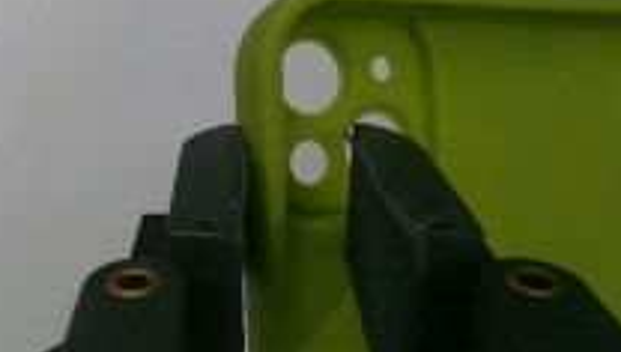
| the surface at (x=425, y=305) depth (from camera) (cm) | 7.7 |
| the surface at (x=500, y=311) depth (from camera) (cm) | 6.9 |
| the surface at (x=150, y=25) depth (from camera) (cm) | 29.7 |
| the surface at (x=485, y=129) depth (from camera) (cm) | 13.3 |
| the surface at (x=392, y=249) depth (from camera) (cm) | 8.1 |
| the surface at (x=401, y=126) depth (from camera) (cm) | 12.6 |
